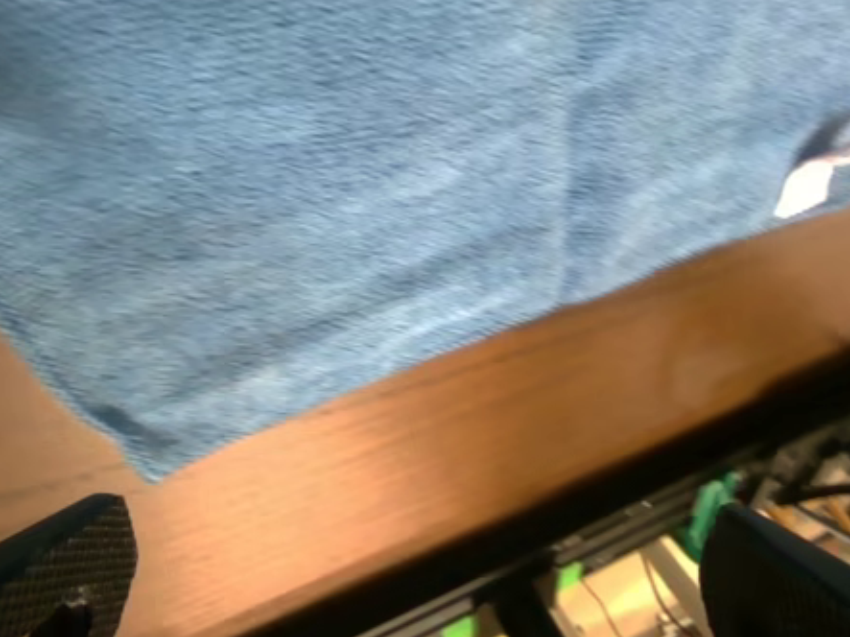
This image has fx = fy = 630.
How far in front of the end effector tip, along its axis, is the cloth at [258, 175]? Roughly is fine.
7 centimetres
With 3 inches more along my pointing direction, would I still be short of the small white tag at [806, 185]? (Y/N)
Y
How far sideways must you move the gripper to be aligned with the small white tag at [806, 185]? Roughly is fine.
15 centimetres right
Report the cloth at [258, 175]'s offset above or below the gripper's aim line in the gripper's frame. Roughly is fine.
4 centimetres up
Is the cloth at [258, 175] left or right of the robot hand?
left
